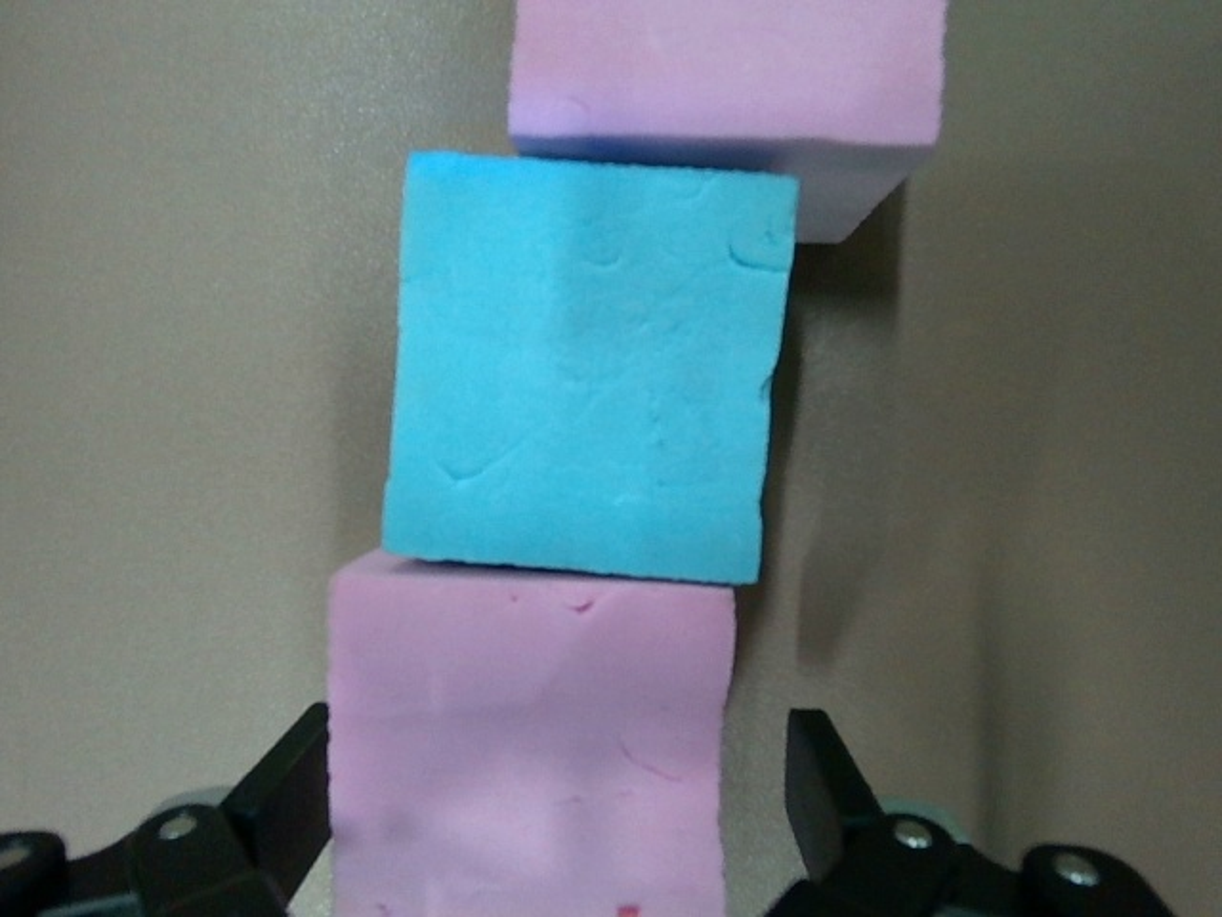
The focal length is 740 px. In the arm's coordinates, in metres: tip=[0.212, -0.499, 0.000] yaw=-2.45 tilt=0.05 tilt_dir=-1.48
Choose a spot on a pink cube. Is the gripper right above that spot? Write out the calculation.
Pink cube: at (529, 746)
Spot straight below the gripper: (570, 747)
Gap right in the picture ≈ -0.003 m
Gap up in the picture ≈ 0.021 m
Picture right, in the arm's axes = (cos(yaw), sin(yaw)) = (cos(-2.45), sin(-2.45)) = (-0.770, -0.638)
Picture up, in the arm's axes = (-sin(yaw), cos(yaw)) = (0.638, -0.770)
Move = gap right × picture right + gap up × picture up = -0.003 × (-0.770, -0.638) + 0.021 × (0.638, -0.770) = (0.016, -0.014) m
Target = tip + move = (0.212, -0.499) + (0.016, -0.014) = (0.228, -0.513) m
Distance to move = √(0.016² + (-0.014)²) = 0.021 m
Lined up (within 0.02 m)? 0.021 ≥ 0.02, so no
